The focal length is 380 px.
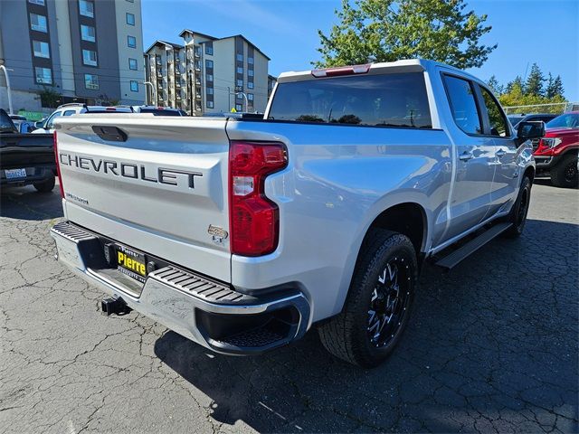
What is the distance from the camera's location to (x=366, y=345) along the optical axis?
92.4 inches

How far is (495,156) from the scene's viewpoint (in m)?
3.93

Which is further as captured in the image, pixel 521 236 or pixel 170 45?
pixel 170 45

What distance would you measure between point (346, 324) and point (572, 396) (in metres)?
1.49

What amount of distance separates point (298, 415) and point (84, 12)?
187ft

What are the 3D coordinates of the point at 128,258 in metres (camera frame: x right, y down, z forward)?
(-1.02, 0.26, 2.39)

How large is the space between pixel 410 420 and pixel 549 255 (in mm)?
3910

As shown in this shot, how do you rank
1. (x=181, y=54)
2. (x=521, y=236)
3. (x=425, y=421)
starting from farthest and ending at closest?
(x=181, y=54), (x=521, y=236), (x=425, y=421)

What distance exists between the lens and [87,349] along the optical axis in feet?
8.92

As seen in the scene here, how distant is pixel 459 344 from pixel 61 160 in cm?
327

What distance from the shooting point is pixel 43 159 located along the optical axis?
7109 mm

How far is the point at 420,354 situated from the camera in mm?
2725

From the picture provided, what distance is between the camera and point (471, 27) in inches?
904

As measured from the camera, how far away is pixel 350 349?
7.50ft

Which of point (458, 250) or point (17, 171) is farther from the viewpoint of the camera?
point (17, 171)

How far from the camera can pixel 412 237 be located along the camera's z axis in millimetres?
3045

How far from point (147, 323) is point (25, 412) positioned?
106cm

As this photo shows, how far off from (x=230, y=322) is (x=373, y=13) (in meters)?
27.9

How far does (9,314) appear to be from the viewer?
3203 mm

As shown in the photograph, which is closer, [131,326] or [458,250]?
[131,326]

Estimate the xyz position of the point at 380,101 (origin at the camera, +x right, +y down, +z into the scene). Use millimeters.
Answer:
(774, -982, 3230)

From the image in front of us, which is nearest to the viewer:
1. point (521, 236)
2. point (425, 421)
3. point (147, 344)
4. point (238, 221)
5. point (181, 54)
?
point (238, 221)

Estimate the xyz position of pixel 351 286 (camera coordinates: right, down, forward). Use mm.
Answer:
(364, 407, 2230)
